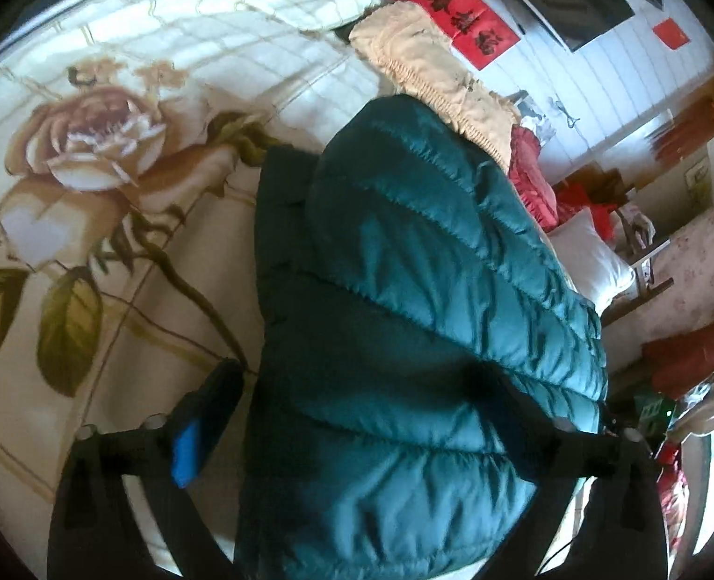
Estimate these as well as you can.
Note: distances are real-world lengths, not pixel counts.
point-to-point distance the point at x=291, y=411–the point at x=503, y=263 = 111 mm.
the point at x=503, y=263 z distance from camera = 124 mm.
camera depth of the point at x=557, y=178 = 1048 mm.
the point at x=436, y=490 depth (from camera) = 79 mm.
